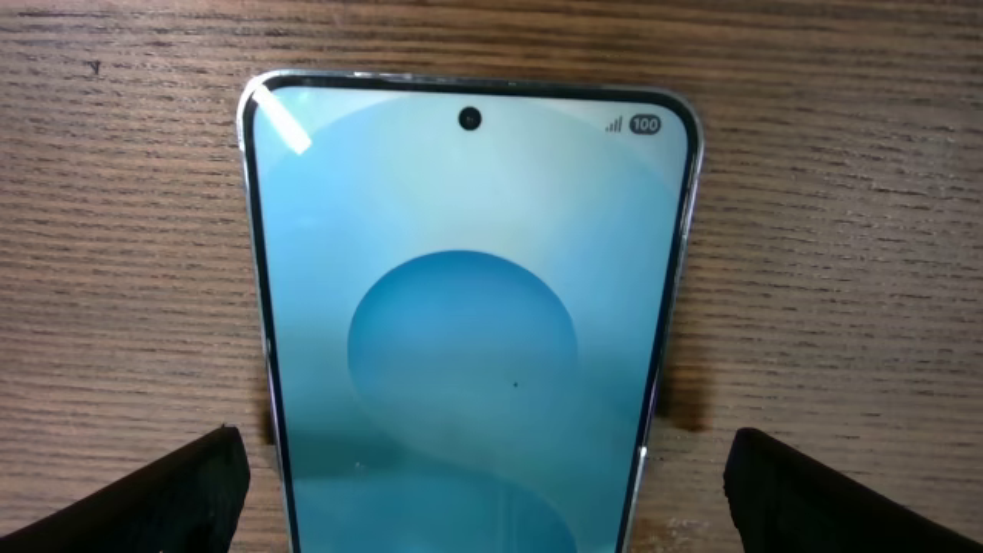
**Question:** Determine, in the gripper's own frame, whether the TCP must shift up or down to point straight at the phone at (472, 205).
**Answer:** up

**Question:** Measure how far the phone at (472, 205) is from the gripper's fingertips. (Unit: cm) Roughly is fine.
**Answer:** 5 centimeters

